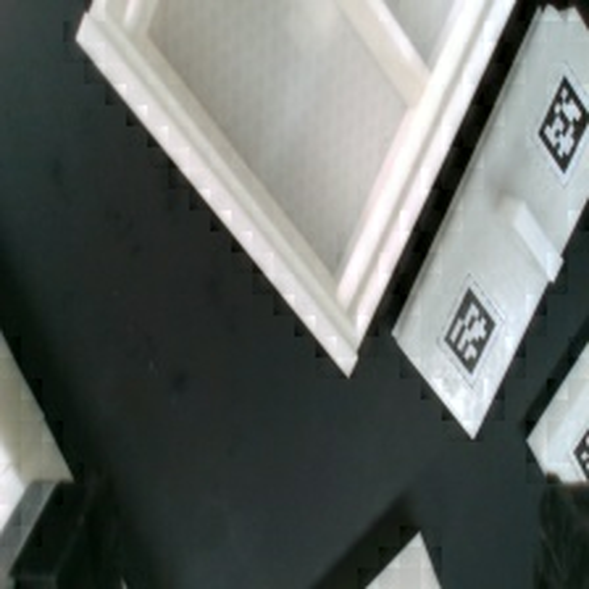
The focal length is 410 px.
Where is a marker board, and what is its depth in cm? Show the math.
Position in the image: (487, 290)
Endpoints: (456, 195), (564, 243)
Size in the image = sqrt((564 - 456)^2 + (243 - 195)^2) = 118 px
Physical size ≈ 5.9 cm
Depth = focal length * physical size / size in the image = 410 * 5.9 / 118 = 20.5 cm
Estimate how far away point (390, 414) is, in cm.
23.7
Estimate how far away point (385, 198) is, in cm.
16.5
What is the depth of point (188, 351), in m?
0.222
